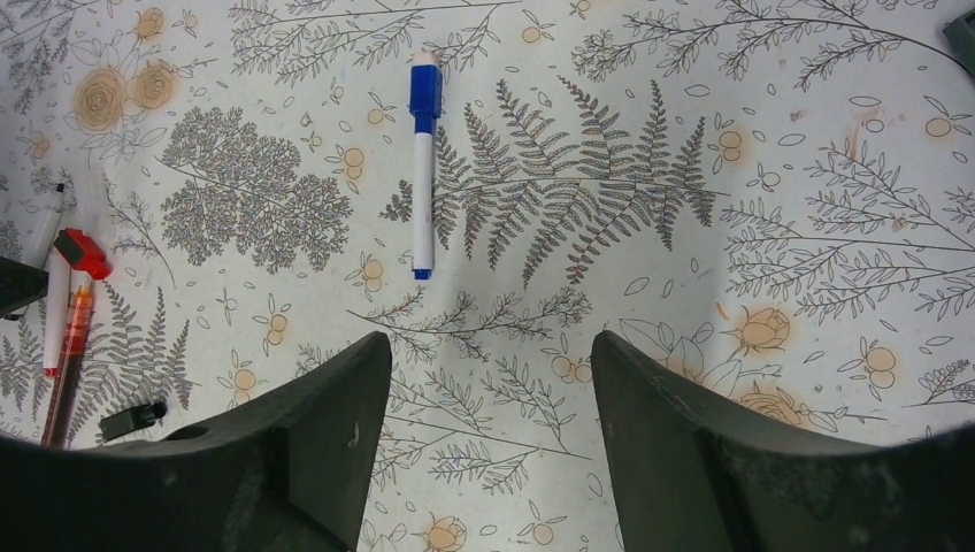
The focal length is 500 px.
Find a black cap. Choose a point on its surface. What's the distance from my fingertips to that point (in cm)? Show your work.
Where the fingertips would meet: at (489, 343), depth ≈ 14.9 cm
Black cap: at (132, 419), depth ≈ 26.6 cm
Ahead = object depth − fingertip depth = 26.6 − 14.9 = 11.7 cm
Right of the fingertips ≈ -19.4 cm
Down from the fingertips ≈ 5.6 cm
Total distance = √(ahead² + right² + down²) = √(11.7² + (-19.4)² + 5.6²) = 23.3 cm
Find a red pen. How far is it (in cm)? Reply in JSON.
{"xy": [67, 362], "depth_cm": 28.4}
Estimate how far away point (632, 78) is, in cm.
22.9
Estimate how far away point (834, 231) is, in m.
0.206
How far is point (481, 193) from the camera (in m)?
0.242
